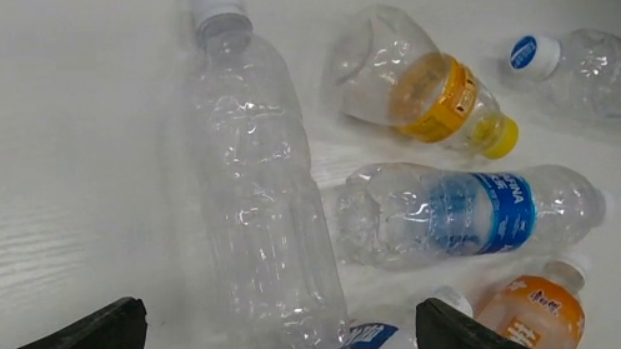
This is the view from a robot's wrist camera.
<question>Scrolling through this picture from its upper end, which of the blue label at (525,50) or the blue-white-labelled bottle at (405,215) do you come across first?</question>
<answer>the blue label</answer>
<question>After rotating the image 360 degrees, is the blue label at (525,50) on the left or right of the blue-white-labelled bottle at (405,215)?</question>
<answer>right</answer>
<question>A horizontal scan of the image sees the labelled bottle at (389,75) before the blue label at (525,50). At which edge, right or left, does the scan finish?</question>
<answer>right</answer>
